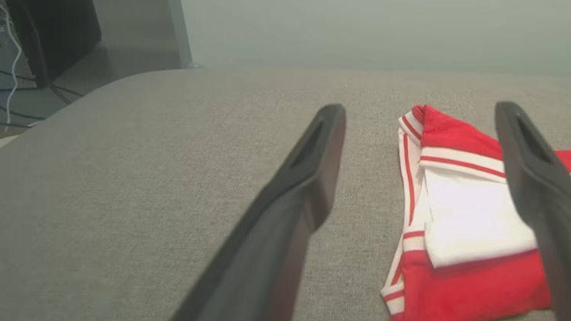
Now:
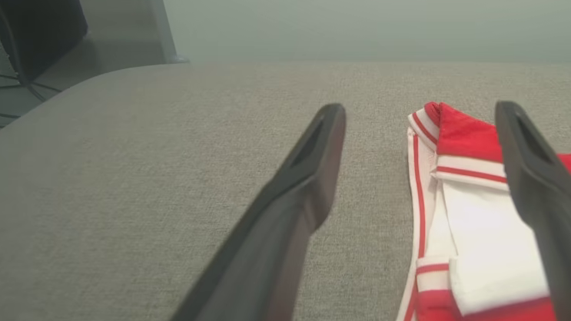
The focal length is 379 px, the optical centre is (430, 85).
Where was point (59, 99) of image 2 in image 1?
[96, 96]
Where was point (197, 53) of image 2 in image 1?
[212, 60]
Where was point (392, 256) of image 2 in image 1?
[390, 227]
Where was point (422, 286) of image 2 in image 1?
[407, 248]
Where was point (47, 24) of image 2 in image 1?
[65, 30]
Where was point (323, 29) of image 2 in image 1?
[330, 41]
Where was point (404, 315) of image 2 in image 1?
[395, 270]
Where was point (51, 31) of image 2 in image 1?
[69, 37]
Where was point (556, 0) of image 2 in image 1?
[548, 18]
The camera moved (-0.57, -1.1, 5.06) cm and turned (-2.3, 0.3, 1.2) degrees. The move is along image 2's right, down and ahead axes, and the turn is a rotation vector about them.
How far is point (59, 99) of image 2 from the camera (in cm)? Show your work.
Same point in image 1: (96, 96)
Lens distortion: too large to triangulate
Depth ≈ 38.6 cm
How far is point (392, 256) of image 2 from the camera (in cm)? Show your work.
Same point in image 1: (390, 227)
Lens distortion: small
With the camera's turn undone = (390, 227) rotated by (2.3, -0.3, -1.2) degrees = (391, 211)
Shift in y = 211 - 256 = -45 px
Pixels from centre = 211 - 85 = 126 px
Depth = (focal length * move down - pixels from centre * move ahead) / shift = (379 * (-1.1) - 126 * 5.06) / (-45) = (-416.9 - 637.56) / (-45) = -1054.46 / (-45) = 23.4 cm
